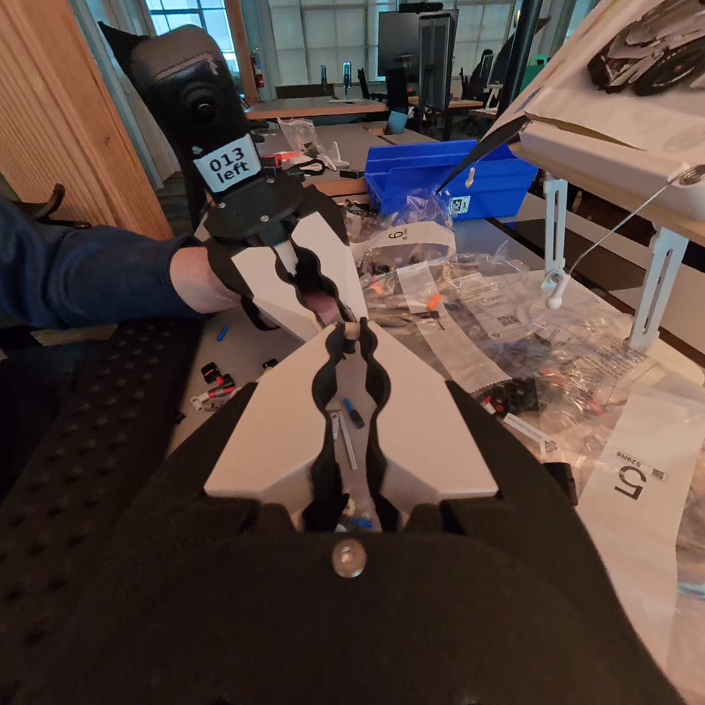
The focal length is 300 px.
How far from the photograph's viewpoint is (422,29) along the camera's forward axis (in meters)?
1.353

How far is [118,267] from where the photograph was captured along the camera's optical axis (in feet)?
1.020

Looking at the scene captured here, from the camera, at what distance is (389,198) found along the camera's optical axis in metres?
0.536

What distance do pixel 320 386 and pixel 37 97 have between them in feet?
2.467

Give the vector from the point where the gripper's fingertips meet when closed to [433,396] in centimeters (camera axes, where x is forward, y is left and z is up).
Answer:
(-6.4, -2.4, -2.8)

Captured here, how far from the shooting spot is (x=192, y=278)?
0.301m

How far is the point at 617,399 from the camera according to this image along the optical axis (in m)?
0.209

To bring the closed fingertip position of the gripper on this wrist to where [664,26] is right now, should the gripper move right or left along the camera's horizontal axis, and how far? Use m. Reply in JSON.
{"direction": "right", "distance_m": 0.223}

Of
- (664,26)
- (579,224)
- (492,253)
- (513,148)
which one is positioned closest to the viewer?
(664,26)

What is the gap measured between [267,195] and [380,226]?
355 millimetres

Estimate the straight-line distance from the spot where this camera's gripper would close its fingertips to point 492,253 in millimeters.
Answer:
427

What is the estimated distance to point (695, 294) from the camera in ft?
1.246

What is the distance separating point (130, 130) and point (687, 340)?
4924 millimetres

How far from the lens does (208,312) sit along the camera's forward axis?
34.6 centimetres

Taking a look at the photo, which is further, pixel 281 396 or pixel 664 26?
pixel 664 26

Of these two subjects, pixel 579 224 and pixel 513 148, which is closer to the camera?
pixel 513 148

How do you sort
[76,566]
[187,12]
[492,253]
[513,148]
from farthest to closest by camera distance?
[187,12], [492,253], [513,148], [76,566]

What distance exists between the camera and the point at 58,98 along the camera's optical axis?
482 millimetres

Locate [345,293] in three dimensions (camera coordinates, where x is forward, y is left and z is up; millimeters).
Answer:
(161, 4, 32)

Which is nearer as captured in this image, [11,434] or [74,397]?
[74,397]

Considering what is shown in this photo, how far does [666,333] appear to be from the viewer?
1.079ft

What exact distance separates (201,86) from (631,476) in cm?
32.7

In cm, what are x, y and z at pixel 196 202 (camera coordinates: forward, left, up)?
(117.7, 62.0, 59.8)

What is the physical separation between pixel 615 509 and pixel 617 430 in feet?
0.173

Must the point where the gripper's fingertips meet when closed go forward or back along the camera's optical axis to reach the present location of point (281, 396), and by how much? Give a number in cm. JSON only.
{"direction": "back", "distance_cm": 6.5}

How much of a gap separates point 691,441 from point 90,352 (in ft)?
2.204

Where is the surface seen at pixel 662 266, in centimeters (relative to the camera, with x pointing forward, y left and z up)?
(22.2, -23.3, 6.5)
